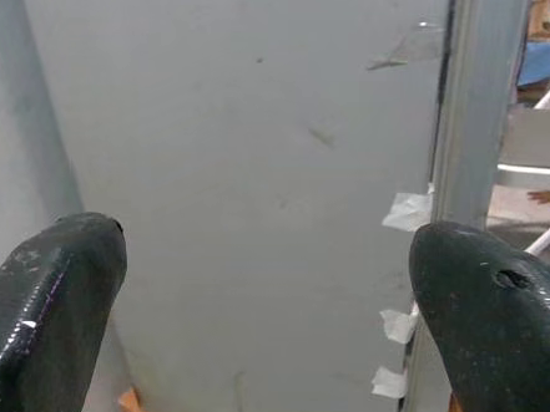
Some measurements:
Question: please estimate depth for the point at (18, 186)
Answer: approx. 607 mm

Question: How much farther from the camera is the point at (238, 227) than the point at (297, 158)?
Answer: approx. 67 mm

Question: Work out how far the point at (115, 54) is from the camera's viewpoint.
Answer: approx. 457 mm

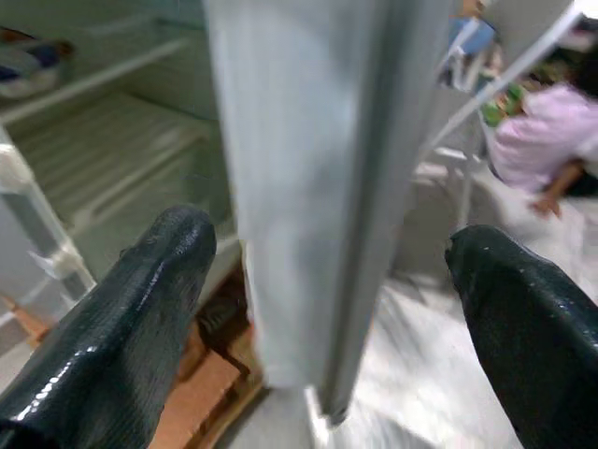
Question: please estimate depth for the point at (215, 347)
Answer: approx. 888 mm

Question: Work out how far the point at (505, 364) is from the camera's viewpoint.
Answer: approx. 79 mm

